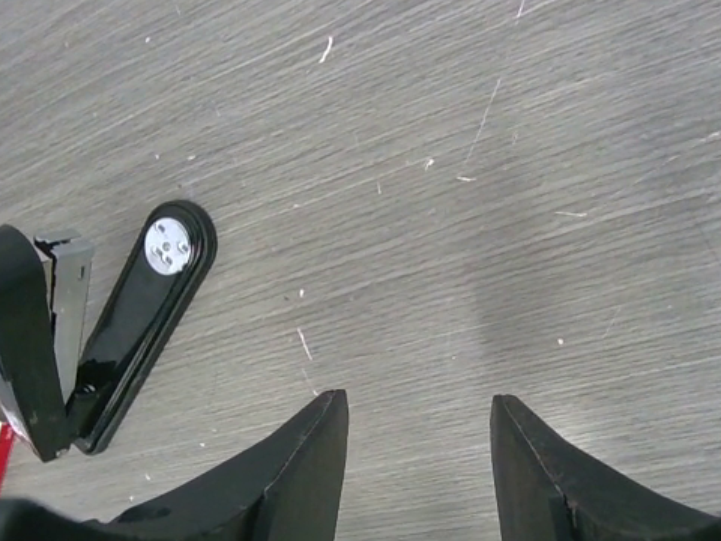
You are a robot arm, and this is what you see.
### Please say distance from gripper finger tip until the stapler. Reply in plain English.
The stapler is located 23.0 centimetres from the end effector's fingertips.

